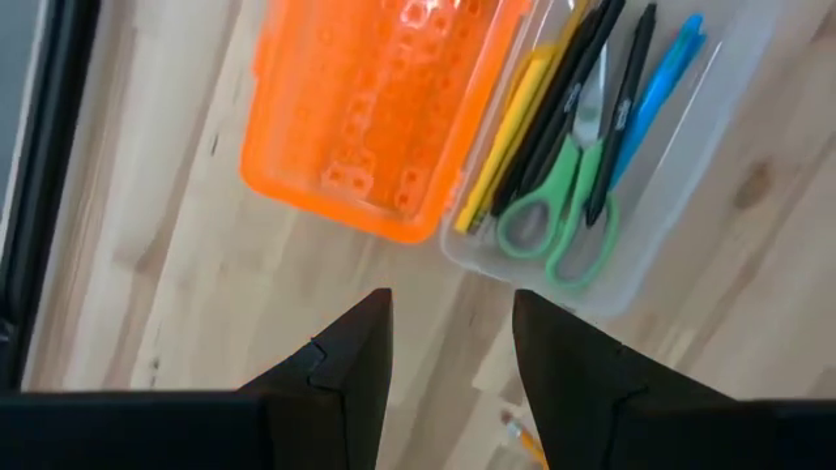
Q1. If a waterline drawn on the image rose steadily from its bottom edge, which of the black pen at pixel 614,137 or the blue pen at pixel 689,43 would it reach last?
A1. The blue pen

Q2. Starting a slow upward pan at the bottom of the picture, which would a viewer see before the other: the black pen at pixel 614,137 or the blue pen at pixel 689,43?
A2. The black pen

